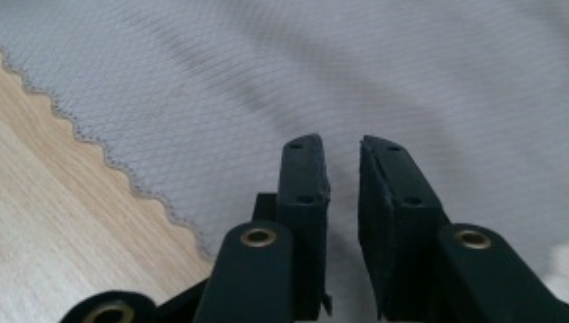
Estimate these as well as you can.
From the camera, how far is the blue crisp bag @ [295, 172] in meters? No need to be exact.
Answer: This photo doesn't show any blue crisp bag.
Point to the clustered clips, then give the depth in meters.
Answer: I don't see any clustered clips in this image.
